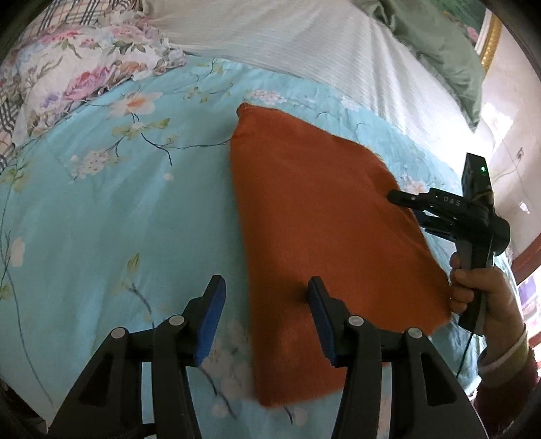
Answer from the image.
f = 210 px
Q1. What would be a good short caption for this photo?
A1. Rust-coloured fabric on a floral bed

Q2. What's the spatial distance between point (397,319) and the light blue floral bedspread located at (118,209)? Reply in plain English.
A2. The actual distance between point (397,319) and the light blue floral bedspread located at (118,209) is close to 268 mm.

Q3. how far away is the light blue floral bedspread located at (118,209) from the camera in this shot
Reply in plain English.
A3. The light blue floral bedspread located at (118,209) sits 154 mm from the camera.

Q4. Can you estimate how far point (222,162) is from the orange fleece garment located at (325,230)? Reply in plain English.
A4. The vector from the orange fleece garment located at (325,230) to point (222,162) has a length of 135 mm.

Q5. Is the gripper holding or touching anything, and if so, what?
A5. Nothing that can be clearly seen

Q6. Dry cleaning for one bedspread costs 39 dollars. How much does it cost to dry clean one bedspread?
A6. It costs 39 dollars.

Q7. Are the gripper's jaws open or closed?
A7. Open

